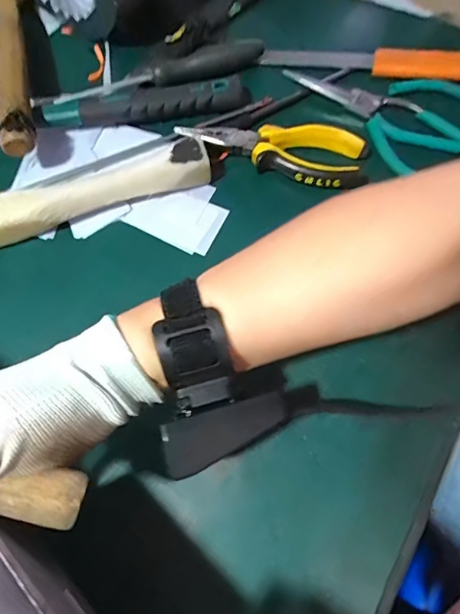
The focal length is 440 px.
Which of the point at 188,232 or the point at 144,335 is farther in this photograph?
the point at 188,232

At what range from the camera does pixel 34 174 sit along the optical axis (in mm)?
374

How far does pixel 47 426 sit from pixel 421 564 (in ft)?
1.89

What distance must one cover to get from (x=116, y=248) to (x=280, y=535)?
0.24 m

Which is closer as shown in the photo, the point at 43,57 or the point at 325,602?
the point at 325,602

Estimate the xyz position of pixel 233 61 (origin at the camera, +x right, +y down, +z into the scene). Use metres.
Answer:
(0.003, -0.226, 0.406)

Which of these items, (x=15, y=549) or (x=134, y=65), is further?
(x=134, y=65)

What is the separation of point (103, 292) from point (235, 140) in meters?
0.16

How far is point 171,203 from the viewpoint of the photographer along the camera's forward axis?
0.36 m

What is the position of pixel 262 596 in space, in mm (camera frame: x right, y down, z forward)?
(19, 172, 262)

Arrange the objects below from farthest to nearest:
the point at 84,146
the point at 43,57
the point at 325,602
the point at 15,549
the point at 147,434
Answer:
the point at 43,57
the point at 84,146
the point at 147,434
the point at 325,602
the point at 15,549

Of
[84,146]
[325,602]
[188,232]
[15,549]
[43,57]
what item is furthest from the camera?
[43,57]

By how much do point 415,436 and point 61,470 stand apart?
22.1cm

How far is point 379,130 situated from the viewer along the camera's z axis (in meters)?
0.37

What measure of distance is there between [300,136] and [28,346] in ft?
0.88

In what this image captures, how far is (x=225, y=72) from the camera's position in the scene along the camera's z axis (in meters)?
0.41

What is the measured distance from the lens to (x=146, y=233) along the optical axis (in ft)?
1.16

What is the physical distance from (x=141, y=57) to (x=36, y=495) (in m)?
0.39

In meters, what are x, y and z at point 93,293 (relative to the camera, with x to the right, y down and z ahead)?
(-0.107, -0.010, 0.344)

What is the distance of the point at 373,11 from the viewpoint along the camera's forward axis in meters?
0.44

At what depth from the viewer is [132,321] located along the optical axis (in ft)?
0.75

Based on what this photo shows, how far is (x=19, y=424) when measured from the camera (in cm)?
19.2

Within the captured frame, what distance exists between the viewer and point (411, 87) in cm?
38.1
